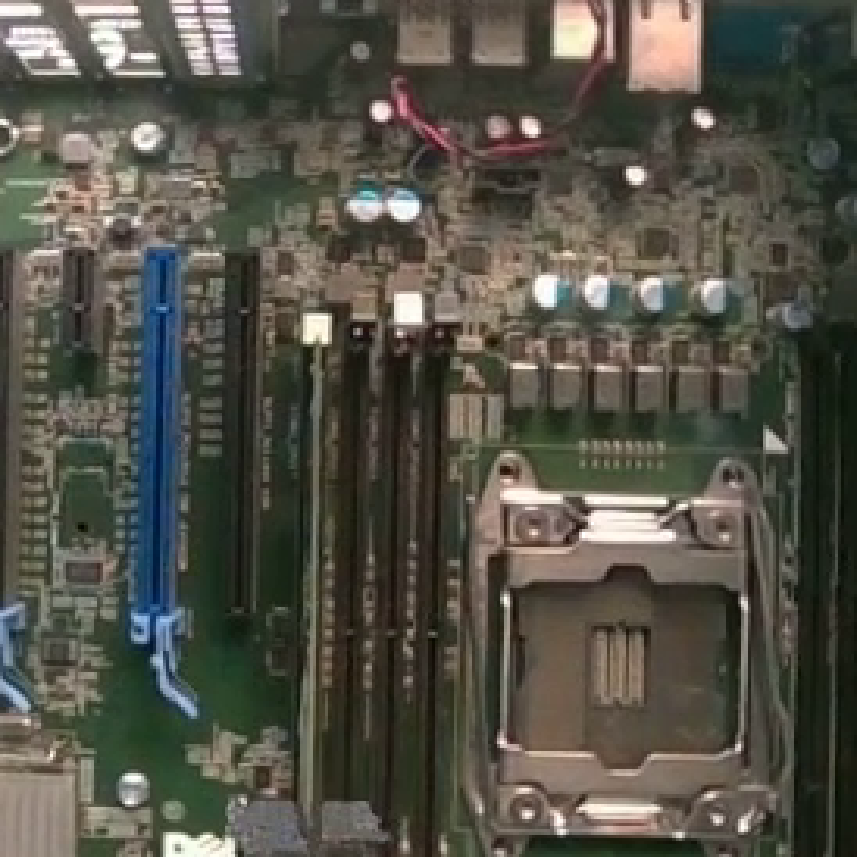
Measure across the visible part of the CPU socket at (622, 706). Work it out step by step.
Real span ≈ 8.4 cm
Edges: (619, 836), (628, 499)
Apparent span = √((628 - 619)² + (836 - 499)²) = 337 px
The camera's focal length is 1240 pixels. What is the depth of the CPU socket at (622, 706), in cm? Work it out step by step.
Distance from the camera = focal length · real span / apparent span = 1240 · 8.4 / 337 = 30.9 cm
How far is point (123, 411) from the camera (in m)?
0.317
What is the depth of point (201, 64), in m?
0.297
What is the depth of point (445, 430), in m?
0.308
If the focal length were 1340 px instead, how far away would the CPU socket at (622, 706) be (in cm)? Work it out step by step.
Distance from the camera = focal length · real span / apparent span = 1340 · 8.4 / 337 = 33.4 cm
